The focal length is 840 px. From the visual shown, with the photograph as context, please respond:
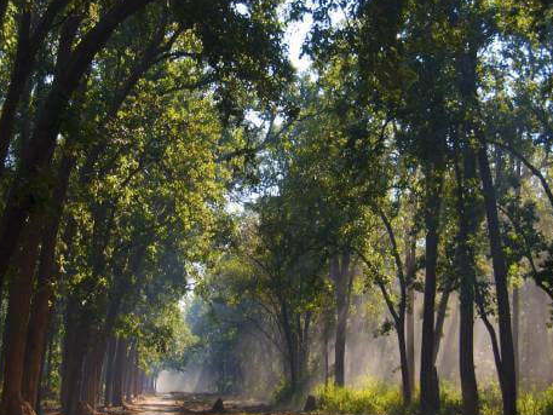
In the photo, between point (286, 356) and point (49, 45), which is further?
point (286, 356)

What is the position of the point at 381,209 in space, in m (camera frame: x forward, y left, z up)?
(35.43, -4.39, -0.10)

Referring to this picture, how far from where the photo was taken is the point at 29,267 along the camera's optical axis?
20.9 m

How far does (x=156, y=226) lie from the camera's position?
109 ft

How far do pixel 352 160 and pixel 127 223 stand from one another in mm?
14896

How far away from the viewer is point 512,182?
35.4 metres

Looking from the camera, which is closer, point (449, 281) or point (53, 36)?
point (53, 36)

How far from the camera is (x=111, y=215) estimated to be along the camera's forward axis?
1199 inches

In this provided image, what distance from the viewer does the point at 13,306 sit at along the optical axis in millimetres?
20761

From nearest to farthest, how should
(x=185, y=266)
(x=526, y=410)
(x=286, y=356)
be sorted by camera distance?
(x=526, y=410)
(x=185, y=266)
(x=286, y=356)

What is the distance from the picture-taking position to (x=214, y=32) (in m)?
15.8

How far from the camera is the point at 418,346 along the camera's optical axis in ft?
252

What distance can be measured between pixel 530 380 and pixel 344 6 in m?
46.7

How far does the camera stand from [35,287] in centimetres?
2305

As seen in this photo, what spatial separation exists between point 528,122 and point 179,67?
15.2 metres

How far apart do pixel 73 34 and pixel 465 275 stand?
16081 millimetres

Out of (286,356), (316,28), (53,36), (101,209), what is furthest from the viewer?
(286,356)

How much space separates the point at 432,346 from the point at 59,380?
36.9 meters

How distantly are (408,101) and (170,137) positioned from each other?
26.9 ft

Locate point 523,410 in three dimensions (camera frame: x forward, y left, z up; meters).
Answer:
(26.15, -7.52, -6.21)

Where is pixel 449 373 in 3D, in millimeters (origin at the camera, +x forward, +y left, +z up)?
(79505, -16107, -15473)

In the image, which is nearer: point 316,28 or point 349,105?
point 316,28

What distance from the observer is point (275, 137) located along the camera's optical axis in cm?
3714
